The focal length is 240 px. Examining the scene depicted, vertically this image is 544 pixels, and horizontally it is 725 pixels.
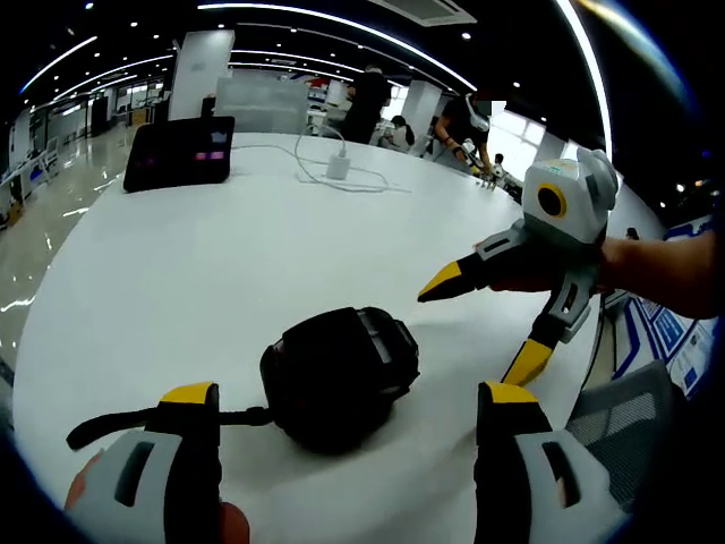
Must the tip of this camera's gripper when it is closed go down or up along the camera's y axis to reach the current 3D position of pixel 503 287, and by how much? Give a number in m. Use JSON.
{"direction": "up", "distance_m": 0.048}

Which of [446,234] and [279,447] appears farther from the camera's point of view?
[446,234]

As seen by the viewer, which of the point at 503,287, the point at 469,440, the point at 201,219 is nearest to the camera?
the point at 469,440

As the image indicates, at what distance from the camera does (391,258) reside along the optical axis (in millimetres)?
316

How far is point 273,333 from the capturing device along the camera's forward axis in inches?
7.29

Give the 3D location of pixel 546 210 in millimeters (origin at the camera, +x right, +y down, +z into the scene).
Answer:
(144, -50, 133)

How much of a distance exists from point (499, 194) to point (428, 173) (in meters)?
0.711

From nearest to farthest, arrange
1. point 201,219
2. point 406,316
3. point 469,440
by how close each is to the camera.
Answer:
point 469,440, point 406,316, point 201,219

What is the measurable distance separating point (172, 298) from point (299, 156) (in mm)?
556

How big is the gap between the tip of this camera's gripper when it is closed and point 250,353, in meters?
0.098

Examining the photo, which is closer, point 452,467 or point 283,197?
point 452,467

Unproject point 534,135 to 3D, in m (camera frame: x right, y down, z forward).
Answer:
(4.135, -3.264, 3.666)

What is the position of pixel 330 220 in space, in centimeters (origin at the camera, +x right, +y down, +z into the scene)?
(-3.9, -8.4, 35.4)

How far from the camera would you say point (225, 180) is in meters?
0.383

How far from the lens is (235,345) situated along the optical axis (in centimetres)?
16.6

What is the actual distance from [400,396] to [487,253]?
0.135m

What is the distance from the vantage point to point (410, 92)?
4.622 metres

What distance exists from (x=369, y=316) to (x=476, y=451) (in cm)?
15.7

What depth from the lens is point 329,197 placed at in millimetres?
418

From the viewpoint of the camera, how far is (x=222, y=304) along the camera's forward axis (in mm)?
190

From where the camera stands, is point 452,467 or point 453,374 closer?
point 452,467

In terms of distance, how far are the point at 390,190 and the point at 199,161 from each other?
0.428 metres

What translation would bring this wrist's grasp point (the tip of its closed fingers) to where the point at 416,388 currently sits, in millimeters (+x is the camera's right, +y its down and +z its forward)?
(46, 35, 64)

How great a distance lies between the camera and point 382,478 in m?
0.116

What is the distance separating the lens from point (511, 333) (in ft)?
0.866

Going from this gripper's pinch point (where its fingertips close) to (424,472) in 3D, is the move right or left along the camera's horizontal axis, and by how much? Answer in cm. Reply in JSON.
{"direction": "right", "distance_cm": 4.5}

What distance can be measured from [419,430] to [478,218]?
0.631 meters
